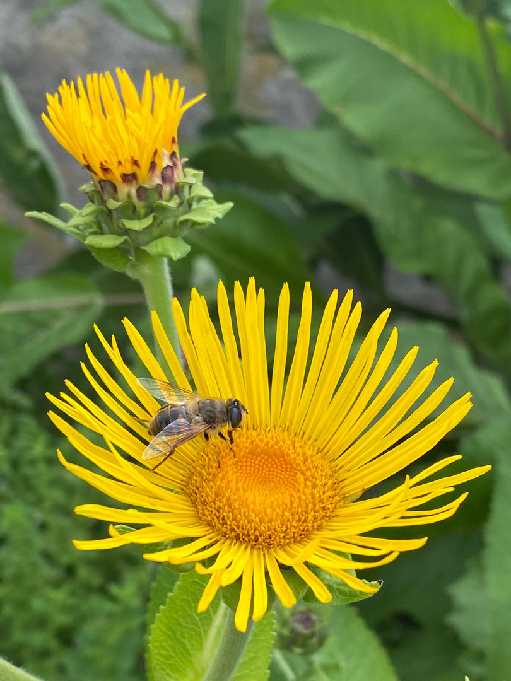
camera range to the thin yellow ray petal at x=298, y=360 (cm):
18.2
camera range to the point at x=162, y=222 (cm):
17.6
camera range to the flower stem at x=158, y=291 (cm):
17.9
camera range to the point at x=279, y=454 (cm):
17.9
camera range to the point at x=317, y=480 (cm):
17.5
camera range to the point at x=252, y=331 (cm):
17.3
